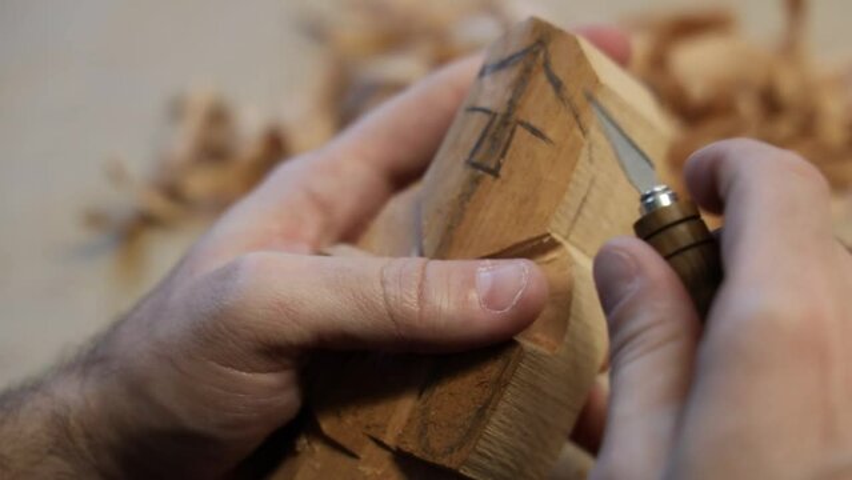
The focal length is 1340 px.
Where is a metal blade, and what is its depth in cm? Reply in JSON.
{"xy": [626, 150], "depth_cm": 32.9}
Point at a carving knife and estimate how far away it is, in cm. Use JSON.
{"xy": [667, 219], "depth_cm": 27.7}
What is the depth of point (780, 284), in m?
0.249
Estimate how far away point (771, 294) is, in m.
0.248
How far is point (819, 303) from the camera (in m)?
0.250
